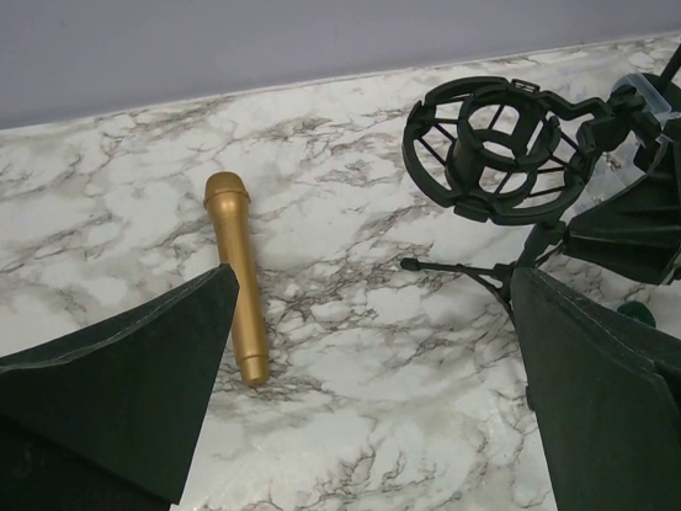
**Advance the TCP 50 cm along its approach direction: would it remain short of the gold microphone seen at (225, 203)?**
no

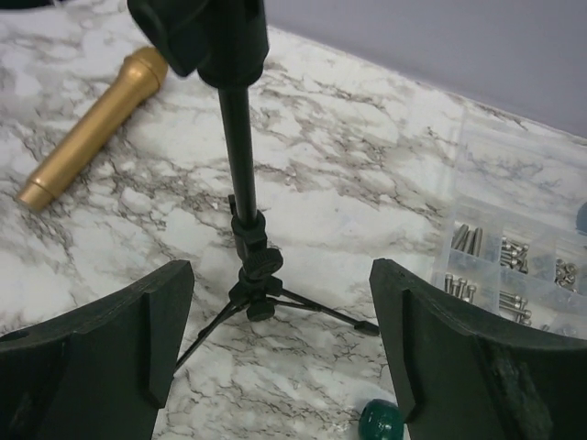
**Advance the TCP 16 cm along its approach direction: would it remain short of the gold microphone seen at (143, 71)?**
yes

